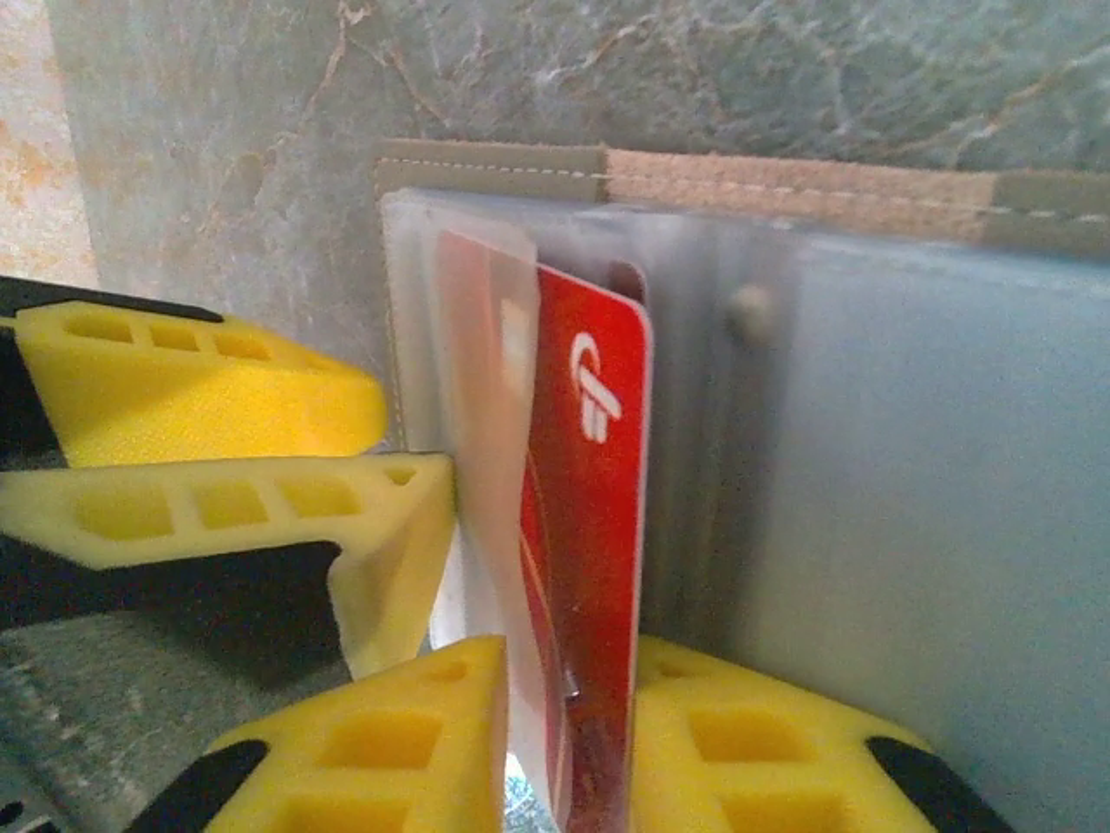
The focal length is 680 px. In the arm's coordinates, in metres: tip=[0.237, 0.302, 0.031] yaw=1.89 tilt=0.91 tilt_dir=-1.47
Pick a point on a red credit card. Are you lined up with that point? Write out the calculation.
Red credit card: pixel (587, 441)
Going straight down, the gripper lands at: (564, 666)
Offset right in the picture ~ 0.007 m
Offset up in the picture ~ 0.035 m
Picture right, in the arm's axes = (cos(yaw), sin(yaw)) = (cos(1.89), sin(1.89)) = (-0.314, 0.949)
Picture up, in the arm's axes = (-sin(yaw), cos(yaw)) = (-0.949, -0.314)
Move = offset right * picture right + offset up * picture up = 0.007 * (-0.314, 0.949) + 0.035 * (-0.949, -0.314) = (-0.035, -0.004) m
New position = tip + move = (0.237, 0.302) + (-0.035, -0.004) = (0.202, 0.298) m
Length of the move = sqrt((-0.035)**2 + (-0.004)**2) = 0.035 m
Lined up (within 0.02 m)? 0.035 >= 0.02, so no
